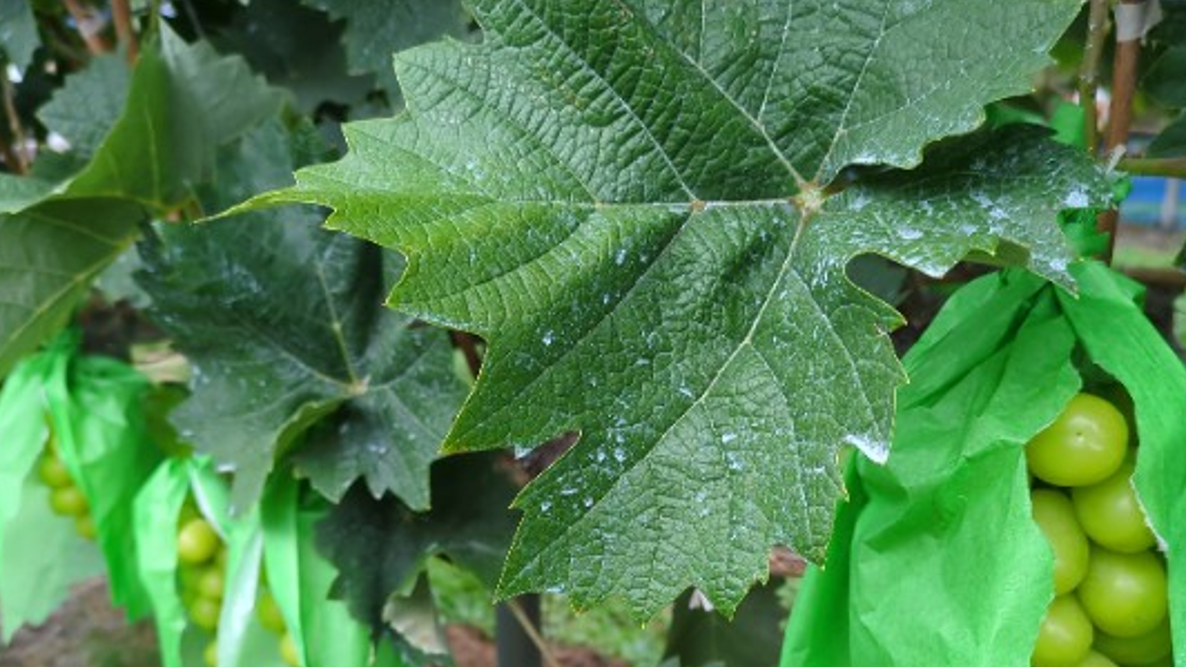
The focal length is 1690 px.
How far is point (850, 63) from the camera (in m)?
0.615
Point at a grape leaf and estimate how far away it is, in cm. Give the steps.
Pixel: (299, 349)
Endpoints: (197, 224), (424, 505)
Span in pixels = √((424 - 197)² + (505 - 224)²) = 361 px
True span ≈ 18.9 cm
Depth = focal length · true span / span in pixels = 1690 · 18.9 / 361 = 88.5 cm
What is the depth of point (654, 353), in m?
0.602
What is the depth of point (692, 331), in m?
0.605
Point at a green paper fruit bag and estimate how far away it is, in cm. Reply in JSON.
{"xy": [975, 625], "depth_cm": 62.2}
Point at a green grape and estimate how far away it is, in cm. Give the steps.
Pixel: (1062, 538)
Endpoints: (1048, 489), (1075, 587)
Span in pixels = √((1075 - 1048)² + (587 - 489)²) = 102 px
True span ≈ 3.9 cm
Depth = focal length · true span / span in pixels = 1690 · 3.9 / 102 = 64.6 cm
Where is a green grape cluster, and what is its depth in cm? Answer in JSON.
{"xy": [1093, 612], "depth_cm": 66.1}
